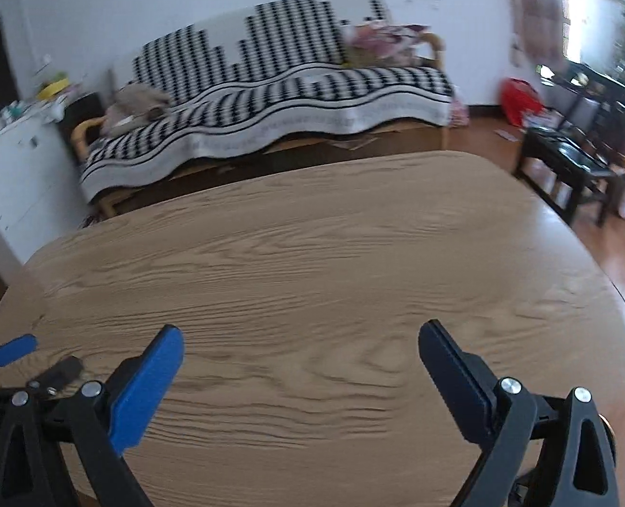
Q: Camera-to-black-and-white cover at <272, 90> range?
A: 102.4 centimetres
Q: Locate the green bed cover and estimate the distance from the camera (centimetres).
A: not in frame
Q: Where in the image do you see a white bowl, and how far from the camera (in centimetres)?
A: no white bowl in view
Q: Which sits in front relative to the camera, the surface at <98, 266> or the surface at <486, 136>?
A: the surface at <98, 266>
Q: Checking: how far is the red bag from my camera right now?
A: 151.7 centimetres
